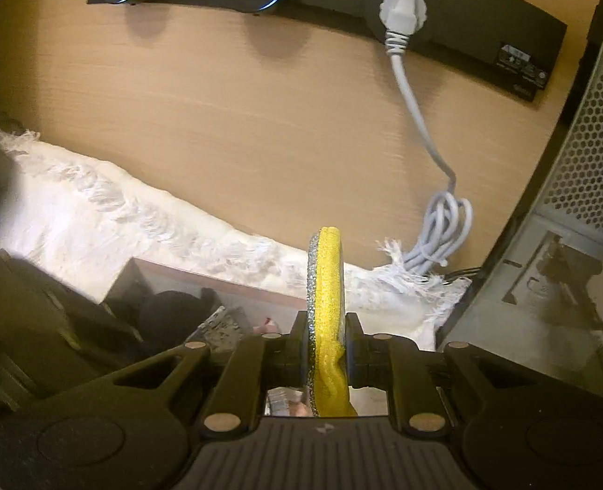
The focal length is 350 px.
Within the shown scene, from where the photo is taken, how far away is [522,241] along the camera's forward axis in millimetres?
249

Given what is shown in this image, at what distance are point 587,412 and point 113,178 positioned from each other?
445mm

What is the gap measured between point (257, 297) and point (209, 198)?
13.6cm

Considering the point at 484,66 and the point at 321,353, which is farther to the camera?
the point at 484,66

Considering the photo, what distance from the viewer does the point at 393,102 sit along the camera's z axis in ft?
0.958

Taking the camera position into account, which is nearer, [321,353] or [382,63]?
[321,353]

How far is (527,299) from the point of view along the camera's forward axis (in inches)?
10.84

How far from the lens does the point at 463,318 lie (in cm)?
29.7

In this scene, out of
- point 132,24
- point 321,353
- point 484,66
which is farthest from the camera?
point 132,24

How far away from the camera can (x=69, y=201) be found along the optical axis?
1.177ft

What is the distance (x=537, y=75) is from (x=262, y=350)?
1.007ft

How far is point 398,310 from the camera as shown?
369 mm

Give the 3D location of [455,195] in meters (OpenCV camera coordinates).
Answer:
(0.156, -0.050, 0.326)

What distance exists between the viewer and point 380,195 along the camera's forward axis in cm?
34.7

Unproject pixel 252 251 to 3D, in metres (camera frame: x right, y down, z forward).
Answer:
(-0.055, 0.008, 0.386)

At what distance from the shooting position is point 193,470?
46 mm

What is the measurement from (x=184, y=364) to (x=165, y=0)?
35.6 cm

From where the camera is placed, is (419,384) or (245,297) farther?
(245,297)

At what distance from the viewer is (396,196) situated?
1.128ft

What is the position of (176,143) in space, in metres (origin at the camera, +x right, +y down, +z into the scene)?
(-0.142, -0.113, 0.364)

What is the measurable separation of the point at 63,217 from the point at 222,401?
41.2 cm

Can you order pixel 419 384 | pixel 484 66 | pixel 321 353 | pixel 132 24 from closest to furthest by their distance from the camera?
pixel 419 384, pixel 321 353, pixel 484 66, pixel 132 24

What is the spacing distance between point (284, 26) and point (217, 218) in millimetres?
228
